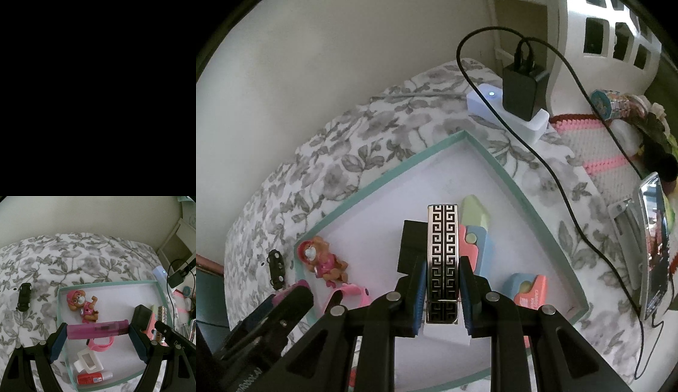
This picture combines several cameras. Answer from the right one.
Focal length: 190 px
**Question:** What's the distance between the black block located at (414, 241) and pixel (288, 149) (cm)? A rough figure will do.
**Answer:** It's about 50cm.

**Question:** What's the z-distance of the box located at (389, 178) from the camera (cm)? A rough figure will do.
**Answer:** It's roughly 21cm from the lens.

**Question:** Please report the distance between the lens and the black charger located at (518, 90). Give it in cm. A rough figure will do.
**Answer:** Around 15cm.

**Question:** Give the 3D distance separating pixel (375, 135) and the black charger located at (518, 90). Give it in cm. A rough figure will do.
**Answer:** About 23cm apart.

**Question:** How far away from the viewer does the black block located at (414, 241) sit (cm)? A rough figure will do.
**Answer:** Roughly 17cm.

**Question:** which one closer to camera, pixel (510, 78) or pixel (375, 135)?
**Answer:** Pixel (510, 78) is closer to the camera.

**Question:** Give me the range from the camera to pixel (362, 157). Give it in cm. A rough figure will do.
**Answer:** Estimated at 26cm.

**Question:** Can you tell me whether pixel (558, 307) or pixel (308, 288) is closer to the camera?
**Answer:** Pixel (308, 288) is the nearer one.

